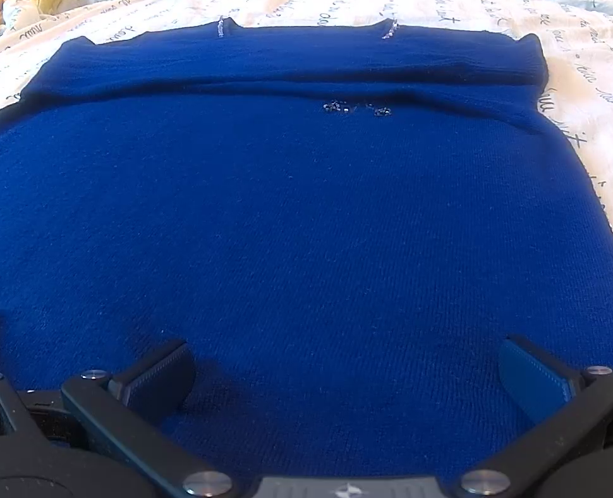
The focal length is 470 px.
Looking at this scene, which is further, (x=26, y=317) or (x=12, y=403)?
(x=26, y=317)

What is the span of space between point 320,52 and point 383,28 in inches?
4.22

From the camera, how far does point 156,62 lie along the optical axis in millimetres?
393

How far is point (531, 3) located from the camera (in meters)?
0.592

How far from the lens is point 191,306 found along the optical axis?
191 mm

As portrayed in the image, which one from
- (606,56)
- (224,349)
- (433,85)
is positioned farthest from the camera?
(606,56)

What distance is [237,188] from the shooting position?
253mm

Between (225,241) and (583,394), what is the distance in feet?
0.568

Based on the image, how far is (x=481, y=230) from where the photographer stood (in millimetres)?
214

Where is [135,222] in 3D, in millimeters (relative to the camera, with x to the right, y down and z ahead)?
(-90, -13, 236)

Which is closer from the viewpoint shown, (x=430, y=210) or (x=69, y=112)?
(x=430, y=210)

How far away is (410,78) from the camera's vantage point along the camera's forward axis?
0.346 m

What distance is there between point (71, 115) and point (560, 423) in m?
0.390

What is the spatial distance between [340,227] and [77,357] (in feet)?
0.432

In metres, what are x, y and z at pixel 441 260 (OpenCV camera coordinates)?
(0.059, 0.005, 0.201)

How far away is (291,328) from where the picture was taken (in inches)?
7.08

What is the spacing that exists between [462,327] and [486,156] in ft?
0.435

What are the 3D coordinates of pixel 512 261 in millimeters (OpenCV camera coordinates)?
(91, 6, 196)

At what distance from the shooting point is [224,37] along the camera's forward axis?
0.441 meters

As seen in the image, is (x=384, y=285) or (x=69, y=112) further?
(x=69, y=112)

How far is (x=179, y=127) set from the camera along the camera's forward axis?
0.312 meters

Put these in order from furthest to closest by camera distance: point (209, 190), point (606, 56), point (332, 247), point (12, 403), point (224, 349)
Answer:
1. point (606, 56)
2. point (209, 190)
3. point (332, 247)
4. point (224, 349)
5. point (12, 403)

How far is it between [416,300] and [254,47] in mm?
319
